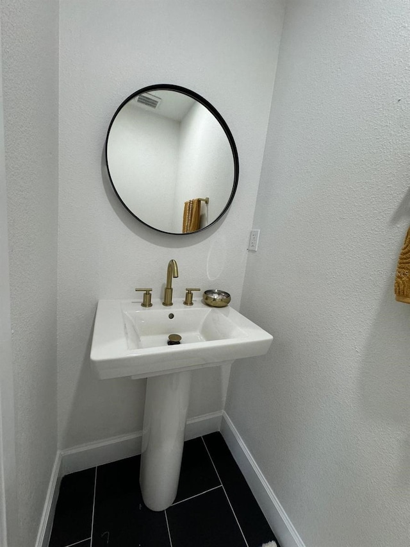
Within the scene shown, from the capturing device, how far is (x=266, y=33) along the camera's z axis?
1018 mm

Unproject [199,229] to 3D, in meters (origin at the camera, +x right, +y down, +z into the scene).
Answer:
(-0.02, -0.20, 1.06)

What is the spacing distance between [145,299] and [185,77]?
93 cm

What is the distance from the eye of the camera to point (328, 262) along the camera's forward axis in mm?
772

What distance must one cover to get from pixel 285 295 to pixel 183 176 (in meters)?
0.67

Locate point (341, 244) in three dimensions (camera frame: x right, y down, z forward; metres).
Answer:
(0.43, -0.09, 0.73)

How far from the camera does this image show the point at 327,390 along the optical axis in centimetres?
77

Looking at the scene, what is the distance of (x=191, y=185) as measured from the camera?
1026mm

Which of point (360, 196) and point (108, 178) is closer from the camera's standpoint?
point (360, 196)

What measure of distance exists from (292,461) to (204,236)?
0.99 metres

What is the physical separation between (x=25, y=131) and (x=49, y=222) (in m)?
0.29

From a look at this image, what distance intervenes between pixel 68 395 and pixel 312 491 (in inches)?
40.5

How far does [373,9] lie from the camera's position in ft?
2.18

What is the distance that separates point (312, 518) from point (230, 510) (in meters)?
0.38

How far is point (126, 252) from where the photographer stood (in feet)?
3.24

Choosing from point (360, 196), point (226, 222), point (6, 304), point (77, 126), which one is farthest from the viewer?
point (226, 222)

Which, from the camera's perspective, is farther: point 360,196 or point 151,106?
point 151,106

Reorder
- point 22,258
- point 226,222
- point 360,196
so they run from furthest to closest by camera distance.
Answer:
point 226,222 > point 360,196 > point 22,258

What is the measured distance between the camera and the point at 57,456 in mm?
1027

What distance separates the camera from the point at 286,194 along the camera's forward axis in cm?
97

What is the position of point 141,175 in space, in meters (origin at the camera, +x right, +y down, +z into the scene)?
(-0.26, -0.40, 0.94)

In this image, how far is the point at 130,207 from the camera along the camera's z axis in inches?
36.9
